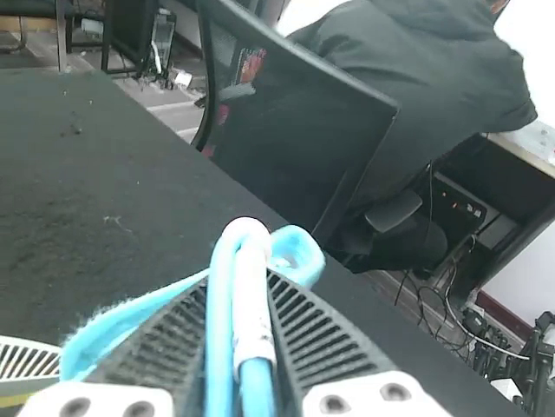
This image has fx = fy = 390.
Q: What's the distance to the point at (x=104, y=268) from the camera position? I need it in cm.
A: Close to 39.6 cm.
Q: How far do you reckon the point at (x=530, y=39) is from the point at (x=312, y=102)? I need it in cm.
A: Around 119.5 cm.
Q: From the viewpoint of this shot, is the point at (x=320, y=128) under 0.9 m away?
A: Yes.
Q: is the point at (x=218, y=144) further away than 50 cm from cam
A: Yes.
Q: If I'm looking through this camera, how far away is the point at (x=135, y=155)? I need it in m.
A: About 0.537 m.
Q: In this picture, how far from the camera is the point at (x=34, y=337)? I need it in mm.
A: 328 mm.
